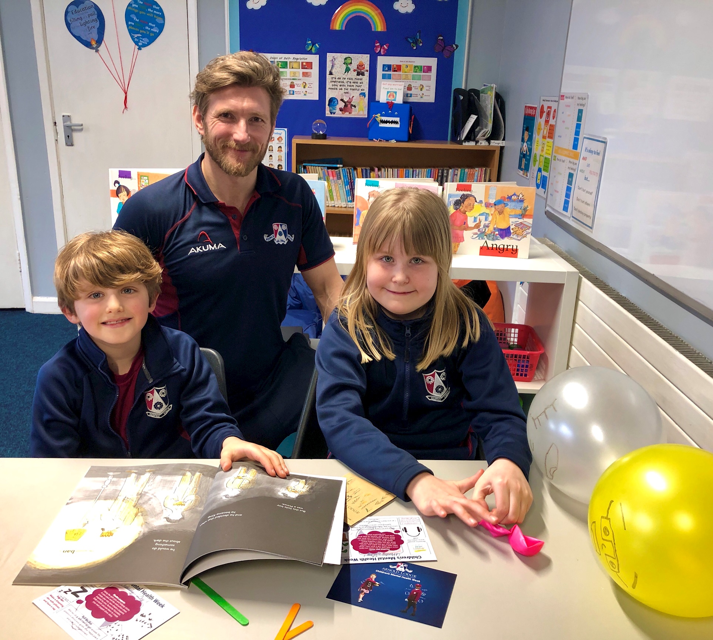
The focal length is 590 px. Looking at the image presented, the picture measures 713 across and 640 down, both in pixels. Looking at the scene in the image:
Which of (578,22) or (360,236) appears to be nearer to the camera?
(360,236)

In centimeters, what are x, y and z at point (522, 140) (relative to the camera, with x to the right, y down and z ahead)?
(88, -95, 315)

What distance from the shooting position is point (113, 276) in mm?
1236

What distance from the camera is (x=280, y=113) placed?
3799mm

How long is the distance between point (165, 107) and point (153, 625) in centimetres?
359

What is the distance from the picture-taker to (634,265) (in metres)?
1.73

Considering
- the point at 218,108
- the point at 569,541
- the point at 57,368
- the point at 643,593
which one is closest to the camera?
the point at 643,593

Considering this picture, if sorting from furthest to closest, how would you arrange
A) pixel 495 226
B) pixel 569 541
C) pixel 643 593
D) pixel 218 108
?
pixel 495 226
pixel 218 108
pixel 569 541
pixel 643 593

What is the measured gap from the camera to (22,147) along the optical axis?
374 cm

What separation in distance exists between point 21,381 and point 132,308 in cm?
218

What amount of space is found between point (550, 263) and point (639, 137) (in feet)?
1.67

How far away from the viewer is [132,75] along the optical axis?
3689 millimetres

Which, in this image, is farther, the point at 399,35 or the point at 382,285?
the point at 399,35

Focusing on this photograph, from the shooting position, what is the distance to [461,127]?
3564mm

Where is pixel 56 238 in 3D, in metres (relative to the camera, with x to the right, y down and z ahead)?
(-1.99, -0.54, 3.94)

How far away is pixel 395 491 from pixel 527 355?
4.19 feet

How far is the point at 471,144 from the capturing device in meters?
3.51

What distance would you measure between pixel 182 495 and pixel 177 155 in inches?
131

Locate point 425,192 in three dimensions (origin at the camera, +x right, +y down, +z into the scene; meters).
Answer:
(0.15, -0.28, 1.30)

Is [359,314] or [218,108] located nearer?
[359,314]

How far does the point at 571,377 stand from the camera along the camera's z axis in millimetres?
1067

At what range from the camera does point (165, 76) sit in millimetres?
3699

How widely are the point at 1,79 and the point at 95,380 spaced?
3.24 metres
